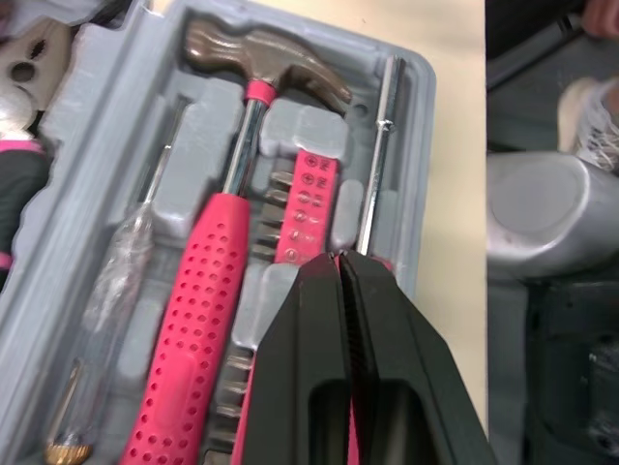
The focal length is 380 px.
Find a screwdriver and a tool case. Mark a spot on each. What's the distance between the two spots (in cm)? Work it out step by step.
Screwdriver: pixel (73, 430), depth ≈ 11.5 cm
Tool case: pixel (108, 120), depth ≈ 14.0 cm
Gap across the image ≈ 10.3 cm
Depth gap = 14.0 − 11.5 = 2.5 cm
Straight-line distance = √(gap across the image² + depth gap²) = √(10.3² + 2.5²) = 10.6 cm
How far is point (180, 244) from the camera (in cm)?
13.7
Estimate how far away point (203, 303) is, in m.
0.125
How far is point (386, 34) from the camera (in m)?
0.189
